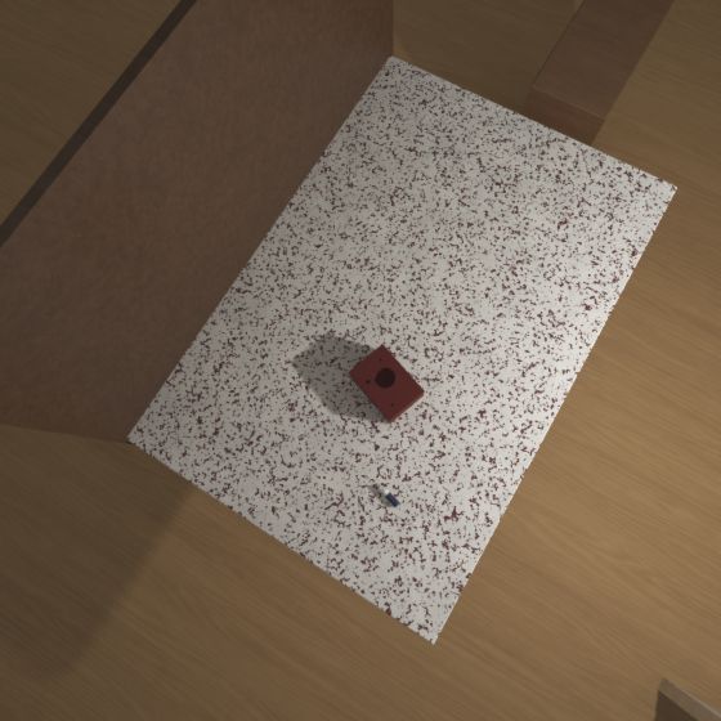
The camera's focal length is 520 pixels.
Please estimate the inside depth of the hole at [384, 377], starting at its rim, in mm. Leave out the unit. 23
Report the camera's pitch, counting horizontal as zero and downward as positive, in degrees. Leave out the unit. 76
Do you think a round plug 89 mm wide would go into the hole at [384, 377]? no
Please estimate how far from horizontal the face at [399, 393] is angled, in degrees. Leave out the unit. 0
